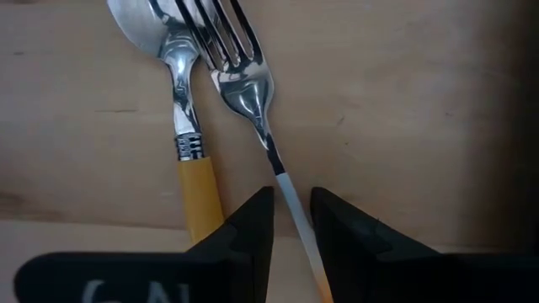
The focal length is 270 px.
Panning which way, right or left, would be a mistake if you want the spoon located at (182, 93) centred in the shot?
Answer:
Right.
Should the camera pan right to bring the spoon located at (182, 93) to the centre of the shot?
Answer:
No.
